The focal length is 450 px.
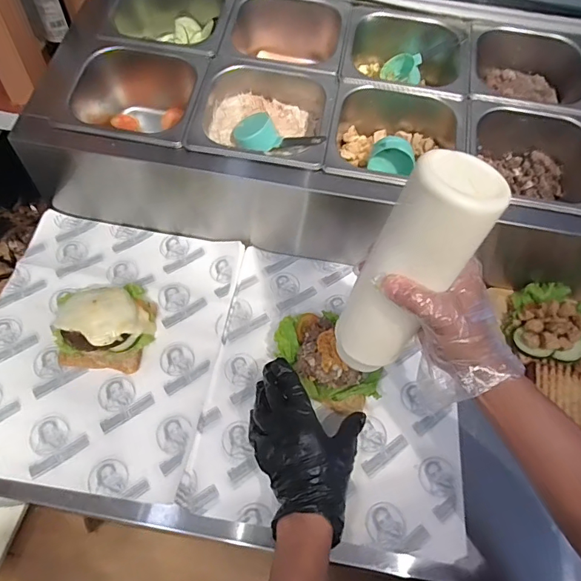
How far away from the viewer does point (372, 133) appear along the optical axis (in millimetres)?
670

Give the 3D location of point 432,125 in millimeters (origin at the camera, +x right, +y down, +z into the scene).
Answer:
(199, -231, 626)

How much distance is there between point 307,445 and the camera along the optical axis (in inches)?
17.37

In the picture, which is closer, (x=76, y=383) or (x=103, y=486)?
(x=103, y=486)

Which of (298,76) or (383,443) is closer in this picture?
(383,443)

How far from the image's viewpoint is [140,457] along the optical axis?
1.654 ft

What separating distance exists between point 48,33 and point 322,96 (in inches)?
17.92

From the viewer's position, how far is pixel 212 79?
604mm

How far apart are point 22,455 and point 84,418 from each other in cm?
7.0

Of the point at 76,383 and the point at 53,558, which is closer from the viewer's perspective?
the point at 76,383

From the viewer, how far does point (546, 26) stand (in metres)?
0.679

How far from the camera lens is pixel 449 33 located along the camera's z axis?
66.0 cm

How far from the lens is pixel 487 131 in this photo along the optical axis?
68.1 centimetres

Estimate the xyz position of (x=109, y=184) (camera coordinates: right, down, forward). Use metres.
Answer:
(-0.288, -0.168, 0.713)

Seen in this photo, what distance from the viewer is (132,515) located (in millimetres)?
480

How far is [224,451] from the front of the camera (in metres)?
0.510

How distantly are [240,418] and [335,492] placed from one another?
0.500 ft

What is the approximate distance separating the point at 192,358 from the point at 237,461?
0.140 meters

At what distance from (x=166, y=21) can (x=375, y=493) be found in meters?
0.764

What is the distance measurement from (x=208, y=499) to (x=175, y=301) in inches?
10.02

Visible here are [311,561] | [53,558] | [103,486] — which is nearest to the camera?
[311,561]

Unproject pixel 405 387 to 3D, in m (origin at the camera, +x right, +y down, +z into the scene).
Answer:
(0.144, 0.122, 0.558)

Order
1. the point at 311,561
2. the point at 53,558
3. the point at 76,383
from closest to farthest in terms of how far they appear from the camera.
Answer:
the point at 311,561
the point at 76,383
the point at 53,558
